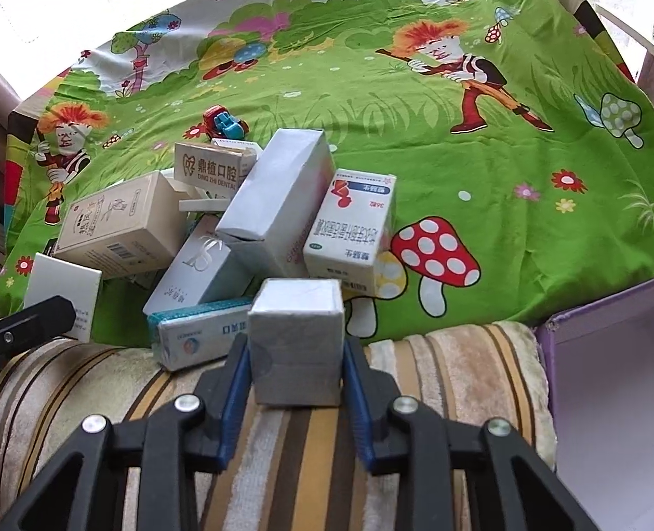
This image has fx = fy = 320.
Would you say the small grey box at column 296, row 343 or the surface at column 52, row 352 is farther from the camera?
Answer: surface at column 52, row 352
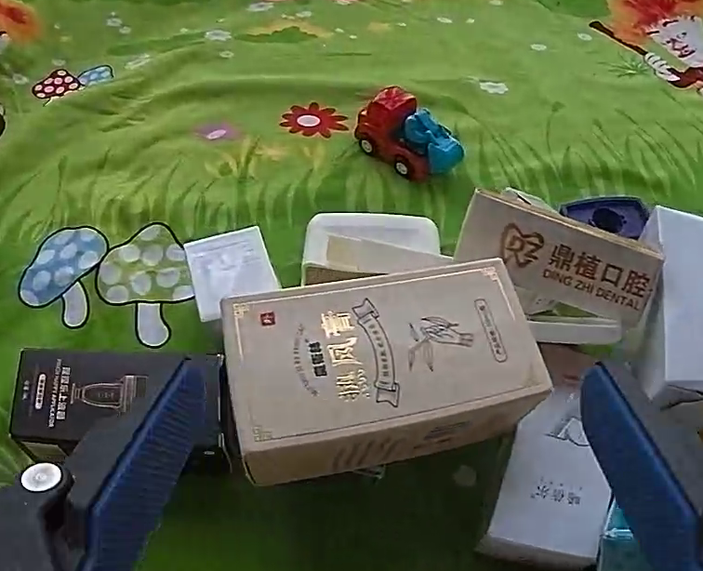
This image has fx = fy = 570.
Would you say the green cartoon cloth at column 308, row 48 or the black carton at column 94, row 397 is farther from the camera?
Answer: green cartoon cloth
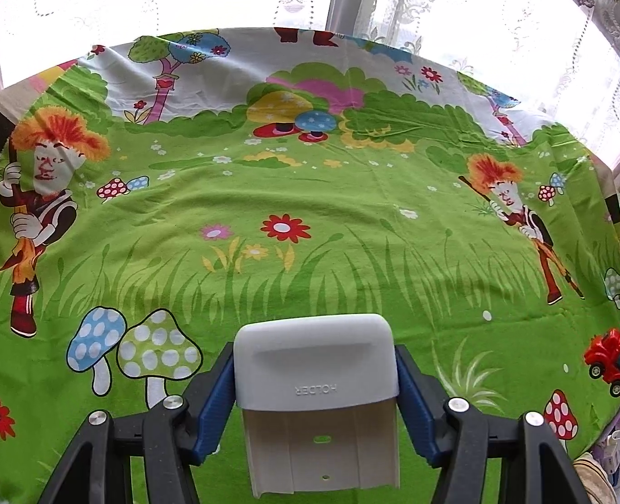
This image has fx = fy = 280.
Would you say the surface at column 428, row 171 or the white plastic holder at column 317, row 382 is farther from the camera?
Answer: surface at column 428, row 171
